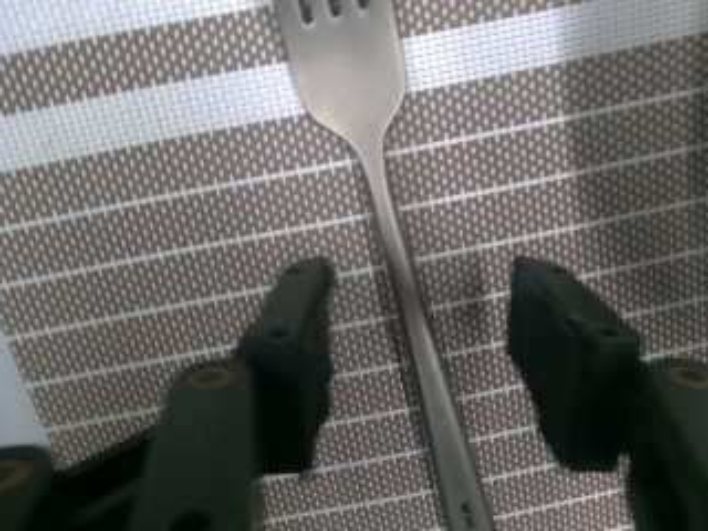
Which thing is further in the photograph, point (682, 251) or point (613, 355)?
point (682, 251)

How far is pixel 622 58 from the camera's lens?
0.343 feet

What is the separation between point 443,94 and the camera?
4.20 inches

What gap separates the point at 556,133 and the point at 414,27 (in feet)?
0.131

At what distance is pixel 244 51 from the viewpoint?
10.5 centimetres

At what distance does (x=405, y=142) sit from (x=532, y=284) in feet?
0.145

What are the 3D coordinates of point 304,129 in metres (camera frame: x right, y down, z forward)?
(-0.011, -0.031, 0.109)

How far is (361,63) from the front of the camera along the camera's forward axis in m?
0.104

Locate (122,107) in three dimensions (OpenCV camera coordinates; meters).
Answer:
(-0.051, -0.035, 0.108)

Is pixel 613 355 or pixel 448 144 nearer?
pixel 613 355

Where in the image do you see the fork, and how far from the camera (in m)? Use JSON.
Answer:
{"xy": [379, 167], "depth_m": 0.109}

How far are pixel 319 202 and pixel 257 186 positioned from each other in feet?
0.048

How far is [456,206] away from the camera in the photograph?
113 mm

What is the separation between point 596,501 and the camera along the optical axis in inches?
5.24

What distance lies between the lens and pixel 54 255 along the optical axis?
0.385ft

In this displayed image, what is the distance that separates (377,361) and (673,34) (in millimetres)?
103

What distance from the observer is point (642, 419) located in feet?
0.215
